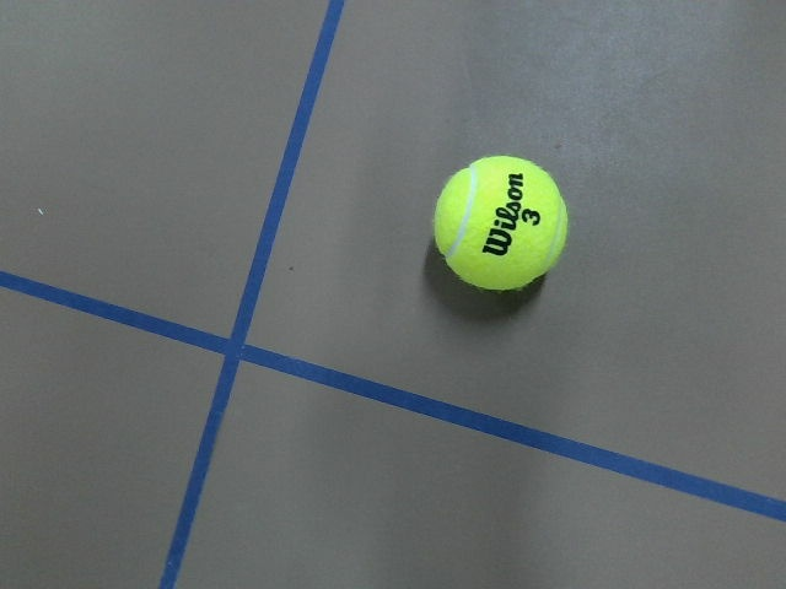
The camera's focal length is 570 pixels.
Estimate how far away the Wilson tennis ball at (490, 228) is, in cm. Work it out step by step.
Physical size ≈ 6.5 cm
Edge pixels: (445, 257), (558, 187)
Apparent size = √((558 − 445)² + (257 − 187)²) = 133 px
Distance = focal length × physical size / apparent size = 570 × 6.5 / 133 = 27.9 cm
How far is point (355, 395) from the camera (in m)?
0.337
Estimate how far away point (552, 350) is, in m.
0.321
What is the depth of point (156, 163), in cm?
37.2
